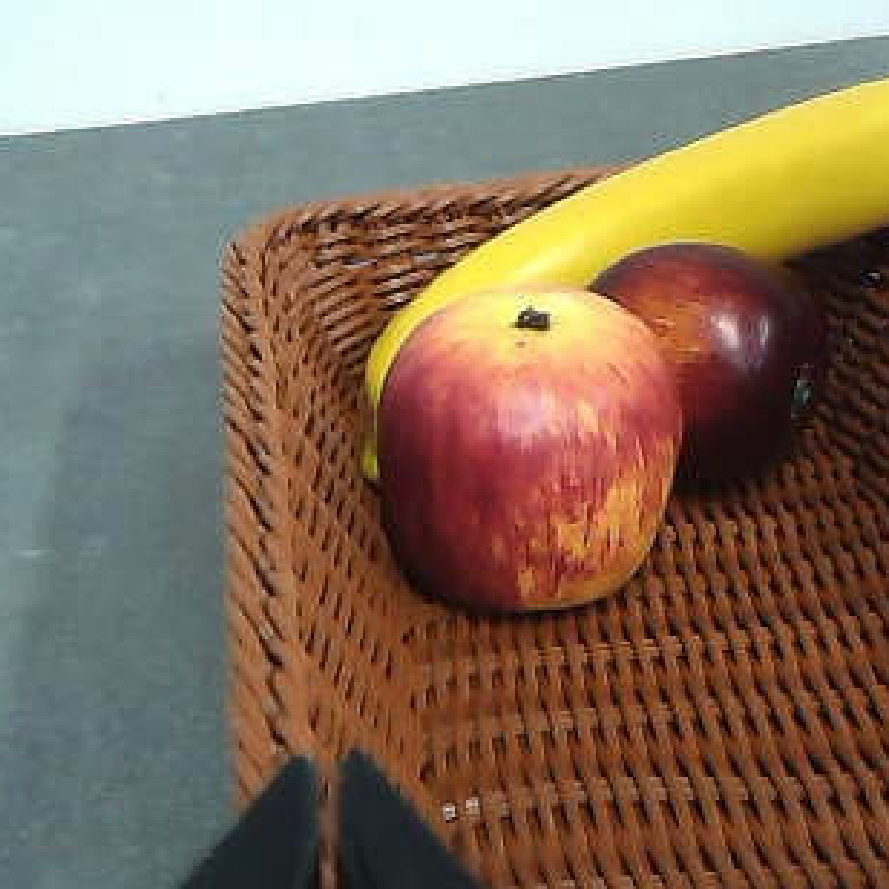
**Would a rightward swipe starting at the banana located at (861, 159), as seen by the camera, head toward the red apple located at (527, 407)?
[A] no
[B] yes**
[A] no

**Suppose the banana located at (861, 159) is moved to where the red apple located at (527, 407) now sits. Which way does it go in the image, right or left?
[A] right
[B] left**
[B] left

